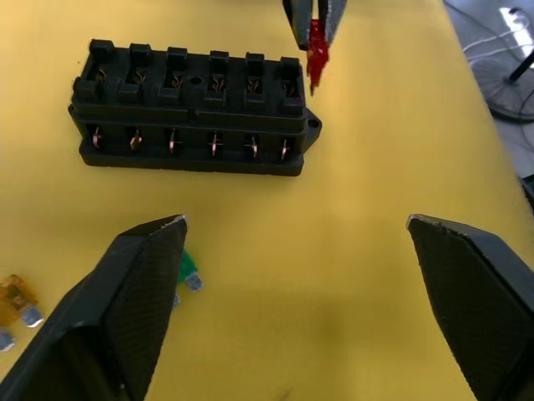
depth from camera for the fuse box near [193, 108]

The fuse box near [193, 108] sits about 128mm away.

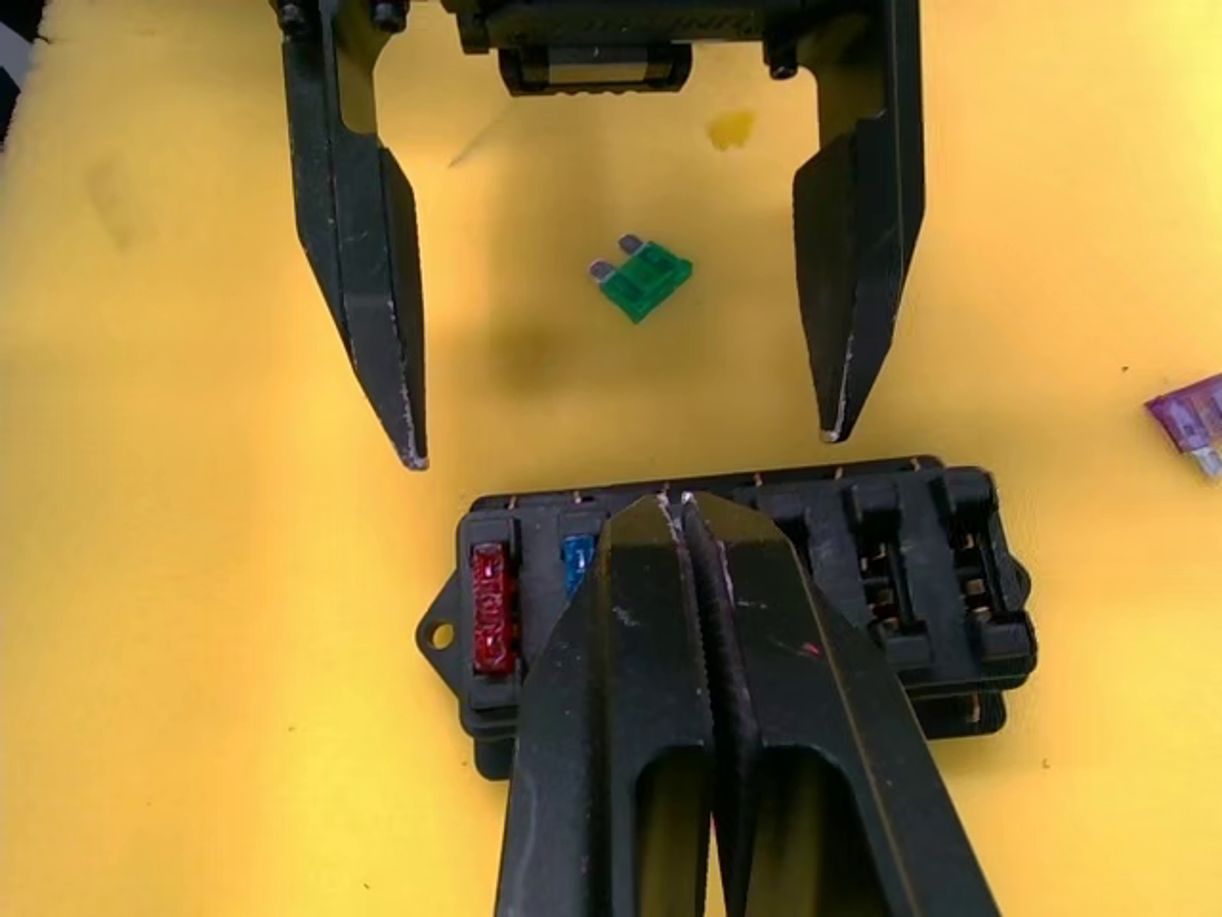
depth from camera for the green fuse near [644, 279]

The green fuse near [644, 279] sits about 169mm away.

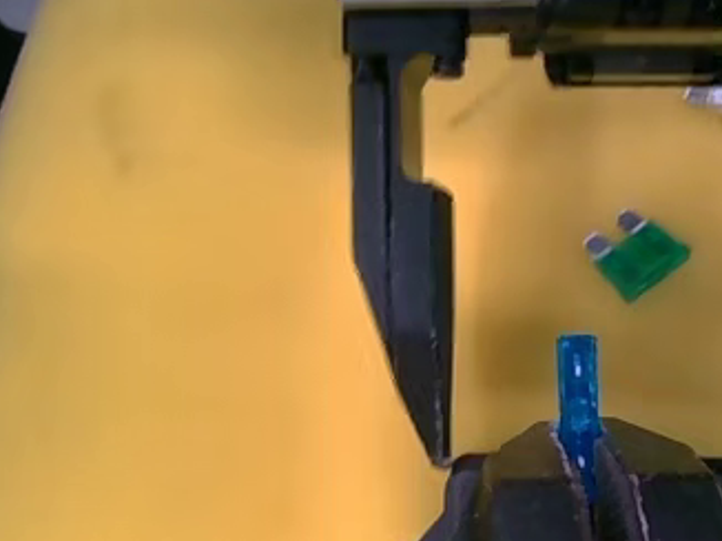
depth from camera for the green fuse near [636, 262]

The green fuse near [636, 262] sits about 195mm away.

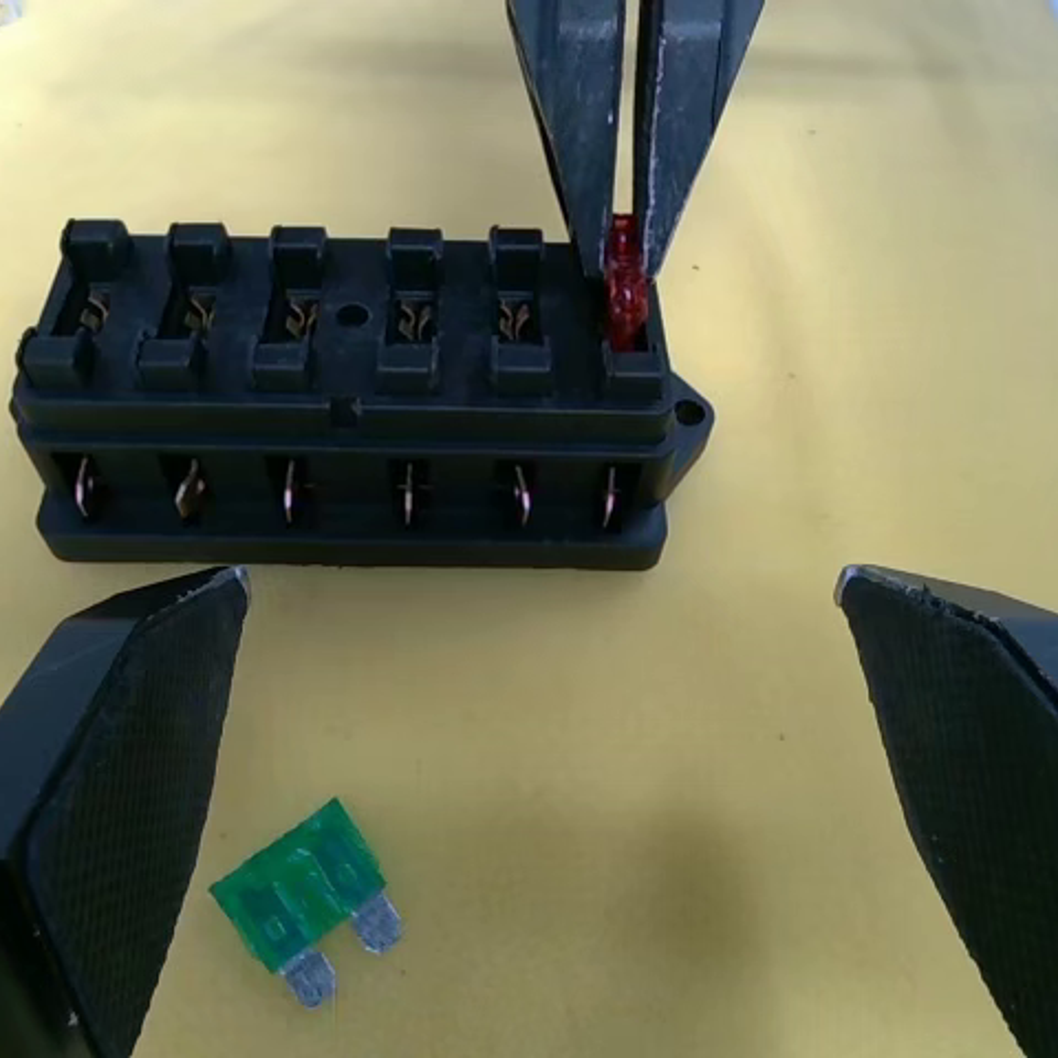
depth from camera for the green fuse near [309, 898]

The green fuse near [309, 898] sits about 102mm away.

